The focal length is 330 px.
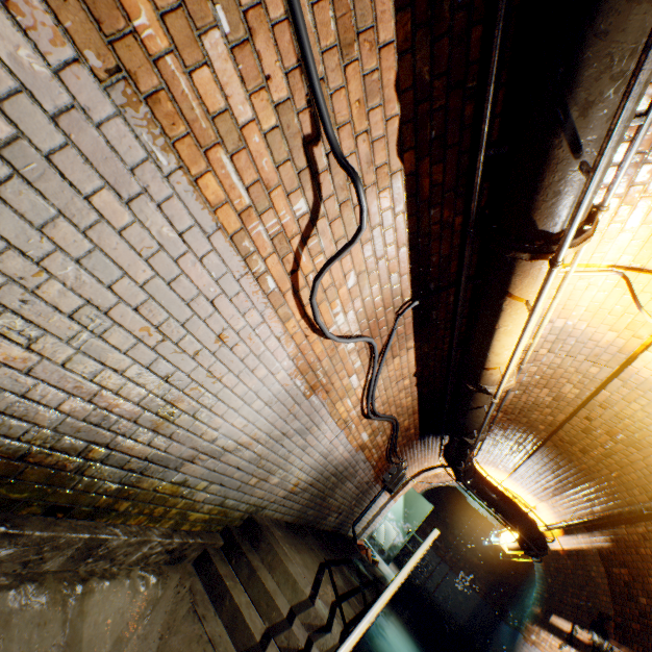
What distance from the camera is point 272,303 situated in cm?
209

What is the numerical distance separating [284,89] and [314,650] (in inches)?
154

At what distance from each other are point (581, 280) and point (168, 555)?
4.17m

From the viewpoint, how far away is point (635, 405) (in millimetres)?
3715

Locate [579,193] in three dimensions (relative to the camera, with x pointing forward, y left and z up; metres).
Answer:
(1.60, -1.21, 0.63)

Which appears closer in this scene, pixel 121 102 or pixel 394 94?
pixel 121 102

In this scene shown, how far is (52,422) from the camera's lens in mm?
1536

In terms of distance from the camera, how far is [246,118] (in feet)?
4.56

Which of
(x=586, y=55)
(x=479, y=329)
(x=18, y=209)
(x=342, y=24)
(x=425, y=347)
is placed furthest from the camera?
(x=425, y=347)

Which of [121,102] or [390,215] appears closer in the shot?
[121,102]

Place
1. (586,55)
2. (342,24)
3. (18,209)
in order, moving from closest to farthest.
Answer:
(18,209) → (586,55) → (342,24)

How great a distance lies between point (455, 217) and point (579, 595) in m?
9.65

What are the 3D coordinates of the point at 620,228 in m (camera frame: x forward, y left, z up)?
(2.47, -2.18, 0.72)

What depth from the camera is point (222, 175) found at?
1.46 m

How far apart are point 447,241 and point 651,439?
3696 mm

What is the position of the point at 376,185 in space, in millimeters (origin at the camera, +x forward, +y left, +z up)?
(2019, -305, 848)

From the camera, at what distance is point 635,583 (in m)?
5.47

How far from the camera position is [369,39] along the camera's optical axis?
4.80 ft

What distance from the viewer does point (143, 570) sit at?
7.96ft

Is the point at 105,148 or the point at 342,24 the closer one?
the point at 105,148

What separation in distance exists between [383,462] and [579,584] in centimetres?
564

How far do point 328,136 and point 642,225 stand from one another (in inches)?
94.8

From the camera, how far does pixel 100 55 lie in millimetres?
1015
